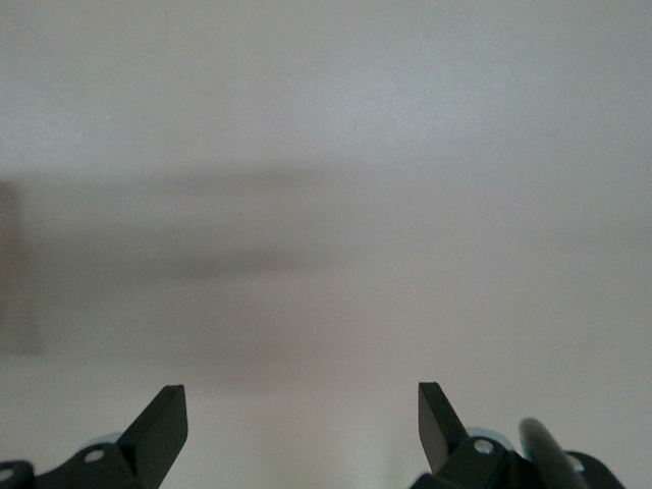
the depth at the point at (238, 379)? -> 58.0 cm.
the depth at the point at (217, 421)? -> 60.0 cm.
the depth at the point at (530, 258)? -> 52.6 cm.
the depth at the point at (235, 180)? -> 50.3 cm.
